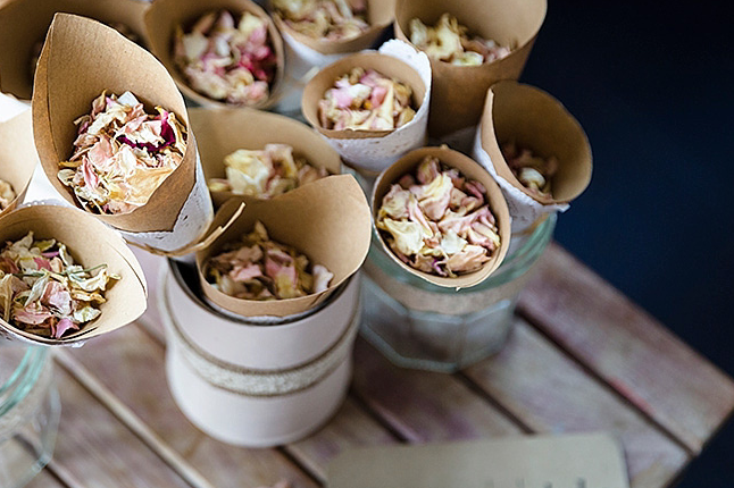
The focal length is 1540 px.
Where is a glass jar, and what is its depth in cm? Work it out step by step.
Position in the image: (443, 310)
Edges: (361, 333), (550, 240)
Apparent size = √((550 - 361)² + (333 - 240)²) = 211 px
Physical size ≈ 9.7 cm
Distance from the camera = focal length · physical size / apparent size = 1540 · 9.7 / 211 = 70.8 cm
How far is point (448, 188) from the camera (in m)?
0.627
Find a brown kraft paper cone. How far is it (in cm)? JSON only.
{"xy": [478, 5], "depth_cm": 68.0}
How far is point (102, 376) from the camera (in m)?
0.735
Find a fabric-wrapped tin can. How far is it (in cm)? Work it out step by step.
Position in the image: (256, 364)
Edges: (167, 348), (349, 380)
Apparent size = √((349 - 167)² + (380 - 348)²) = 185 px
Physical size ≈ 8.1 cm
Distance from the camera = focal length · physical size / apparent size = 1540 · 8.1 / 185 = 67.4 cm
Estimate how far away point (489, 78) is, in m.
0.640
